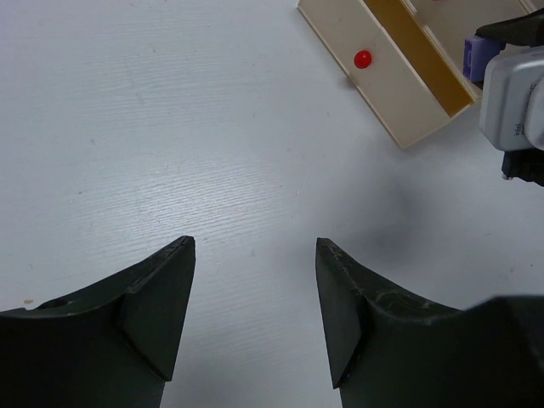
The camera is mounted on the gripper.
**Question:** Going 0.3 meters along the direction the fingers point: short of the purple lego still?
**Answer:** no

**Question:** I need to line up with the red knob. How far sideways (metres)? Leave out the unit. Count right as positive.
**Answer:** 0.112

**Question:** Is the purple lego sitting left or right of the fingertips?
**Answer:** right

